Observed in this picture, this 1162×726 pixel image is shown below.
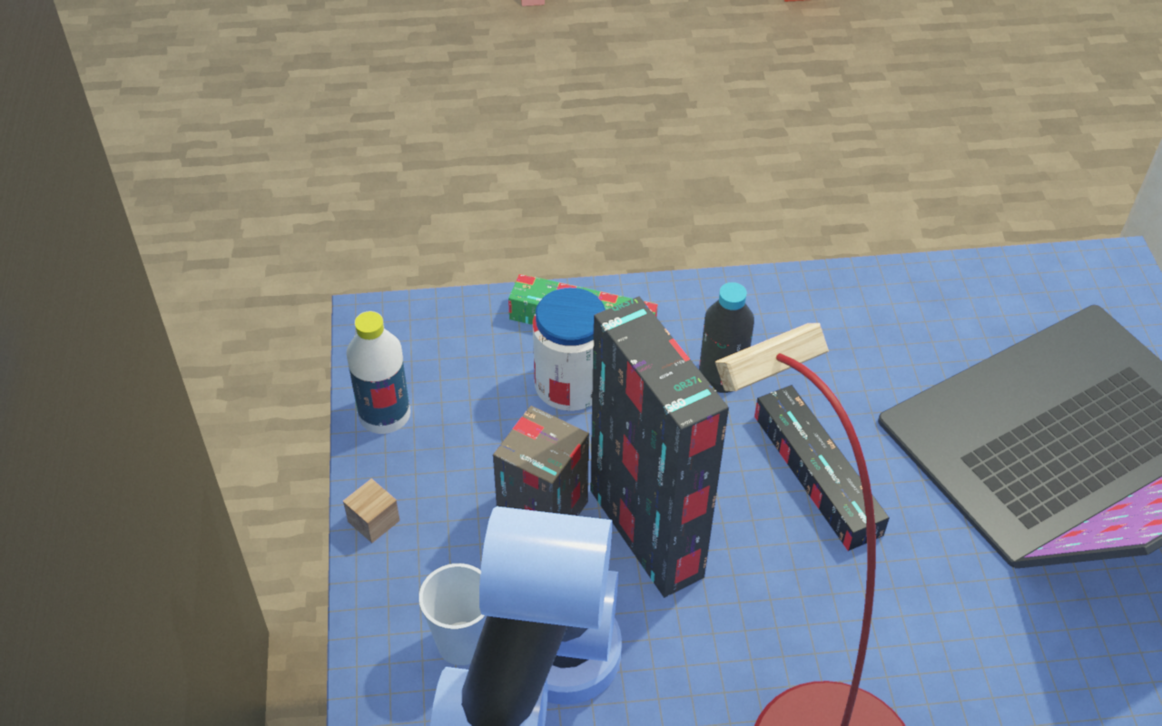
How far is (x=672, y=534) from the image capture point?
53.50 inches

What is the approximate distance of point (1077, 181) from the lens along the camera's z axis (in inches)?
122.30

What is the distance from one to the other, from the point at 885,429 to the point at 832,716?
1.238 ft

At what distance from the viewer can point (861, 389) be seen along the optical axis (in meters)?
1.635

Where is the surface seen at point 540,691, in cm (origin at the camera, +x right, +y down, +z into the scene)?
(-3.5, 28.4, 119.1)

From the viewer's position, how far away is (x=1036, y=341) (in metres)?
1.669

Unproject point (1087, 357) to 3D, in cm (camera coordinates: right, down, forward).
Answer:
(60.8, -0.7, 165.4)

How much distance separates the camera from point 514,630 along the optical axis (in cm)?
110.2

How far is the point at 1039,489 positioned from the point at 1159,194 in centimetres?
77.5

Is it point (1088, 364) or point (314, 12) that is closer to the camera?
point (1088, 364)

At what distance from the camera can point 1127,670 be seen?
1.402 meters

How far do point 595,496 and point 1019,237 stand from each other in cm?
178.7

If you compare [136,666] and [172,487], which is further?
[172,487]

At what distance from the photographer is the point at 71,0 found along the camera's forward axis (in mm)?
3520

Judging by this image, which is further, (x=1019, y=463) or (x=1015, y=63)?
(x=1015, y=63)

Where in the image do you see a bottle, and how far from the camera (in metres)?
[378, 376], 1.509 metres

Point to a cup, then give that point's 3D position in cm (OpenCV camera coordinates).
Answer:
(453, 607), at (-13.0, 25.0, 140.8)

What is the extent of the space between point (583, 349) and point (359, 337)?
0.802 ft

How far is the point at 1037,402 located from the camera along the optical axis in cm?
160.9
